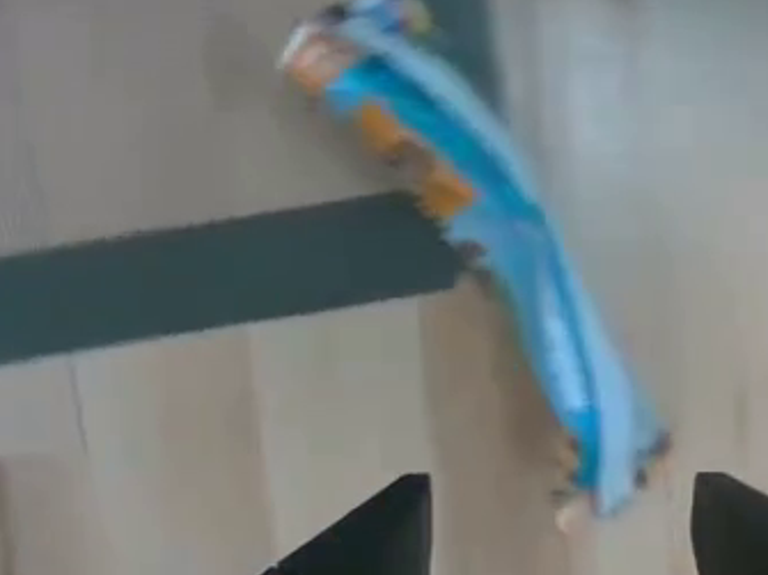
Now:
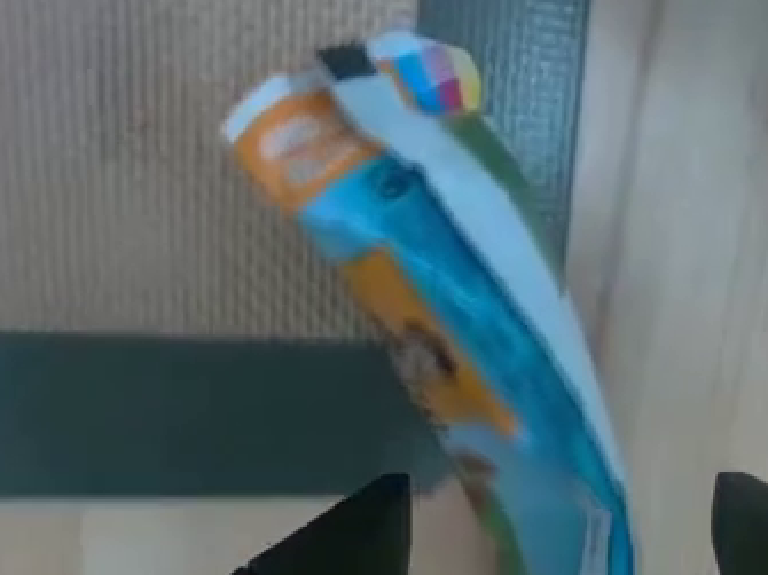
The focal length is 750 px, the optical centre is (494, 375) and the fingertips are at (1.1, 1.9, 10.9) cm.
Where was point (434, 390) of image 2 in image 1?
[421, 188]
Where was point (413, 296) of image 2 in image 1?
[396, 123]
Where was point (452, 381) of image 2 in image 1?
[429, 177]
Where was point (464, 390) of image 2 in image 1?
[436, 181]
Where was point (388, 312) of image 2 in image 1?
[385, 142]
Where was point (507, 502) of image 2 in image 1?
[499, 270]
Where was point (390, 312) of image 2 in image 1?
[386, 141]
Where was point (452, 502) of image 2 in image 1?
[466, 291]
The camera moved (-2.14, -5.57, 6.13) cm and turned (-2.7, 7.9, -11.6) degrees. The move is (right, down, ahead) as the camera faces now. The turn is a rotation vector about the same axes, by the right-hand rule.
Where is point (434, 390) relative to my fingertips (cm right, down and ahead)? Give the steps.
Match in image 1: (421, 188)
Lens distortion: small
With the camera's turn undone = (421, 188) rotated by (2.7, -7.9, 11.6) degrees = (358, 124)
Disparity in y = 124 − 390 = -266 px
Pixels from centre = 124 − 375 = -251 px
Depth = (focal length × move down − pixels from centre × move ahead) / disparity = (750 × (-5.57) − (-251) × 6.13) / (-266) = (-4177.5 − (-1538.63)) / (-266) = -2638.87 / (-266) = 9.9 cm
Right of the camera = (x − centre x) × depth / focal length = (434 − 494) × 9.9 / 750 = -0.8 cm
Down from the camera = (y − centre y) × depth / focal length = (390 − 375) × 9.9 / 750 = 0.2 cm
From the fingertips = (right, down, depth) − fingertips = (-0.8, 0.2, 9.9) − (1.1, 1.9, 10.9) = (-1.9, -1.7, -1.0) cm
Between the fingers? no
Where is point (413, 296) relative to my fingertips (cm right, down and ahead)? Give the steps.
Match in image 1: (396, 123)
Lens distortion: small
With the camera's turn undone = (396, 123) rotated by (2.7, -7.9, 11.6) degrees = (346, 51)
Disparity in y = 51 − 296 = -245 px
Pixels from centre = 51 − 375 = -324 px
Depth = (focal length × move down − pixels from centre × move ahead) / disparity = (750 × (-5.57) − (-324) × 6.13) / (-245) = (-4177.5 − (-1986.12)) / (-245) = -2191.38 / (-245) = 8.9 cm
Right of the camera = (x − centre x) × depth / focal length = (413 − 494) × 8.9 / 750 = -1.0 cm
Down from the camera = (y − centre y) × depth / focal length = (296 − 375) × 8.9 / 750 = -0.9 cm
From the fingertips = (right, down, depth) − fingertips = (-1.0, -0.9, 8.9) − (1.1, 1.9, 10.9) = (-2.1, -2.8, -2.0) cm
Between the fingers? no
